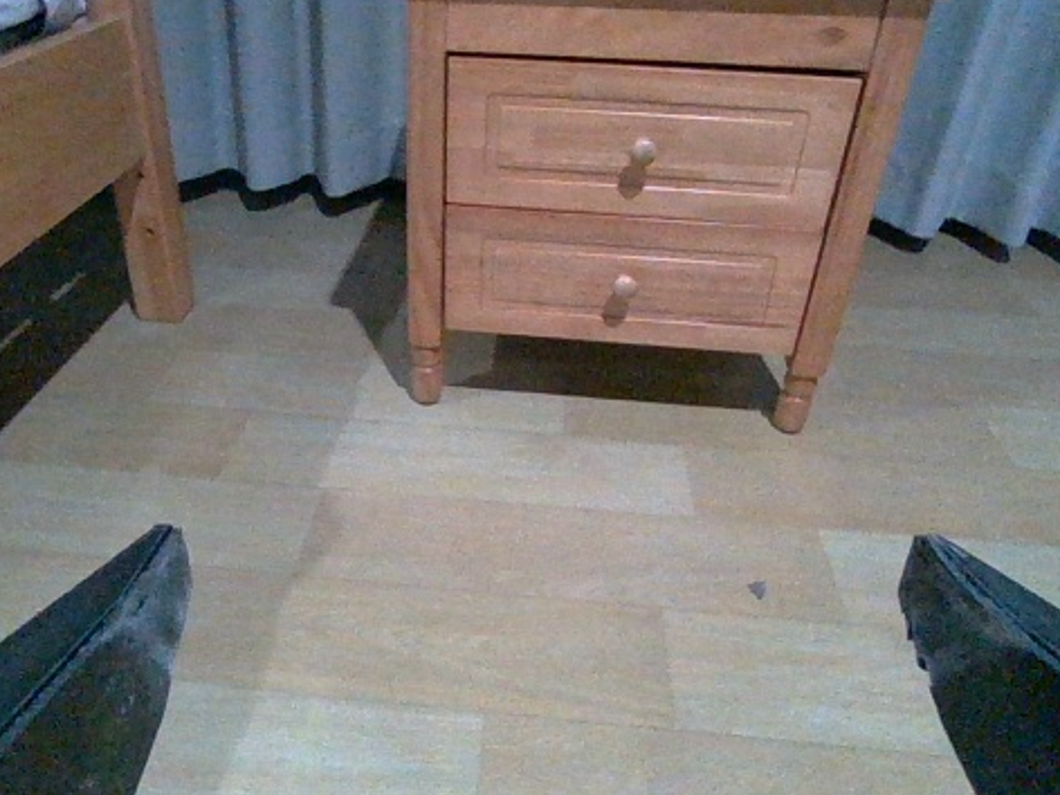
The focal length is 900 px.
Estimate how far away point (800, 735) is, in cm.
65.7
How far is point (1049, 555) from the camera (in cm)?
82.5
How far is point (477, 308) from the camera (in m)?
0.931
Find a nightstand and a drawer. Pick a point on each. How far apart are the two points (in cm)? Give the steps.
Nightstand: at (654, 106), depth ~ 80.8 cm
Drawer: at (704, 144), depth ~ 82.0 cm
Offset across the image ~ 5.7 cm
Depth offset = 82.0 - 80.8 = 1.2 cm
Total distance = sqrt(offset across the image**2 + depth offset**2) = sqrt(5.7**2 + 1.2**2) = 5.8 cm
